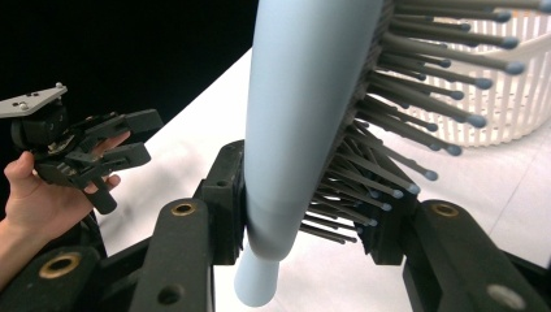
the surface at x=187, y=193 camera depth: 14.3 inches
the brush near x=306, y=117 camera depth: 2.1 inches
the surface at x=14, y=64 camera depth: 33.3 inches
